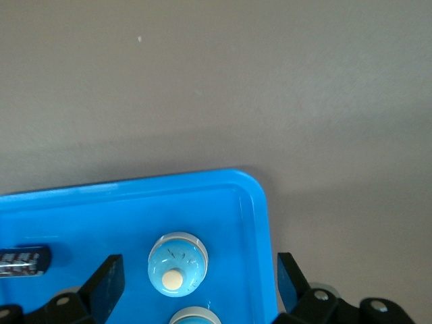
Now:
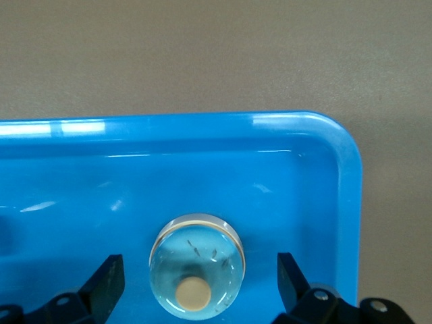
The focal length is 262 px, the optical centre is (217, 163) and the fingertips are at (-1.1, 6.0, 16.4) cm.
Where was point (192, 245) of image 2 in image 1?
[170, 251]
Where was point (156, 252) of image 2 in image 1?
[151, 257]
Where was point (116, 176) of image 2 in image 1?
[125, 212]
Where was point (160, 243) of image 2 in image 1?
[154, 251]
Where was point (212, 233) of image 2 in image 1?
[182, 243]
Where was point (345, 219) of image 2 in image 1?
[259, 228]
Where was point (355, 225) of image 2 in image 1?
[266, 231]
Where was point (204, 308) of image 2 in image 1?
[180, 288]
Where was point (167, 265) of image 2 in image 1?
[157, 264]
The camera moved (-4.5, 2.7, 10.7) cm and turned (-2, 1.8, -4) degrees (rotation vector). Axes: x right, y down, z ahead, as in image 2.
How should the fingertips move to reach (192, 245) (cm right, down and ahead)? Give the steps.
Same point in image 1: (170, 251)
Lens distortion: small
Without the rotation = (170, 251) rotated by (2, -1.8, 4) degrees = (156, 238)
Disparity in x = 156 - 192 = -36 px
Pixels from centre = 156 - 217 = -61 px
Depth = (focal length · move right - pixels from centre · move ahead) / disparity = (262 · (-4.5) - (-61) · 10.7) / (-36) = (-1179 - (-652.7)) / (-36) = -526.3 / (-36) = 14.6 cm
Right of the camera = (x - centre x) · depth / focal length = (192 - 217) · 14.6 / 262 = -1.4 cm
Down from the camera = (y - centre y) · depth / focal length = (245 - 163) · 14.6 / 262 = 4.6 cm
Offset = (right, down, depth) - fingertips = (-1.4, 4.6, 14.6) - (-1.1, 6.0, 16.4) = (-0.3, -1.4, -1.8) cm
Between the fingers? maybe
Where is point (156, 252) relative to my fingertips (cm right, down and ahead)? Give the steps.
Same point in image 1: (151, 257)
Lens distortion: small, but the point shifts too little to triangulate reliably
Depth ≈ 15.7 cm
Right of the camera = (x - centre x) · depth / focal length = (156 - 217) · 15.7 / 262 = -3.7 cm
Down from the camera = (y - centre y) · depth / focal length = (252 - 163) · 15.7 / 262 = 5.3 cm
Offset = (right, down, depth) - fingertips = (-3.7, 5.3, 15.7) - (-1.1, 6.0, 16.4) = (-2.6, -0.7, -0.7) cm
Between the fingers? maybe
